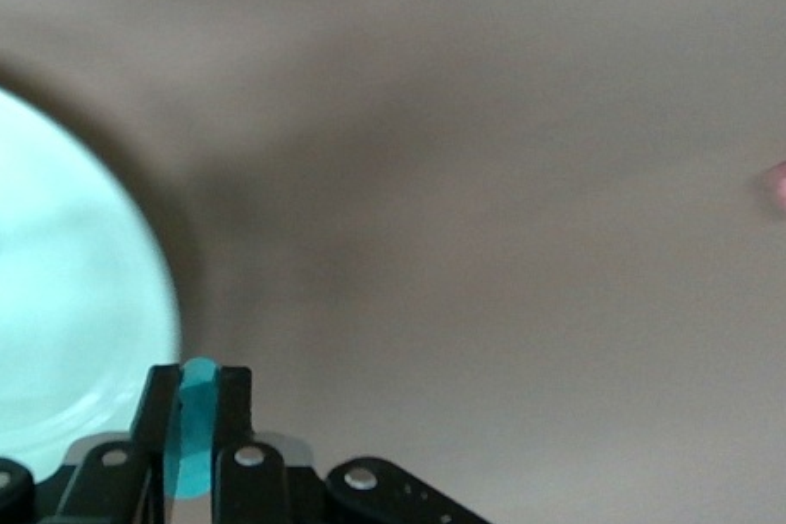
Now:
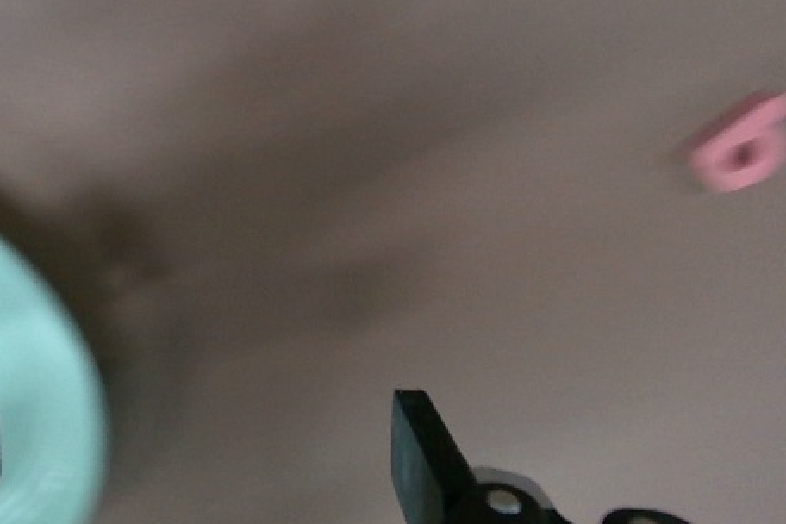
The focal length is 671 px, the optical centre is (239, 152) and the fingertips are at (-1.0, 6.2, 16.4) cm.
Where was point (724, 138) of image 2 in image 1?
out of view
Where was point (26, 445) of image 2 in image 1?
[109, 361]
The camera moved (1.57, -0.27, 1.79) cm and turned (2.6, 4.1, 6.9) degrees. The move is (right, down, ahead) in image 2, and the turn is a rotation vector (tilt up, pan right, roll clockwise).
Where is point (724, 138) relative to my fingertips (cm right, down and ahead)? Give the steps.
In image 1: out of view, so can't triangulate
Depth ≈ 22.2 cm
Right of the camera ≈ 16.3 cm
Down from the camera ≈ -0.5 cm
From the fingertips = (right, down, depth) − fingertips = (16.3, -0.5, 22.2) − (-1.0, 6.2, 16.4) = (17.3, -6.7, 5.8) cm
Between the fingers? no
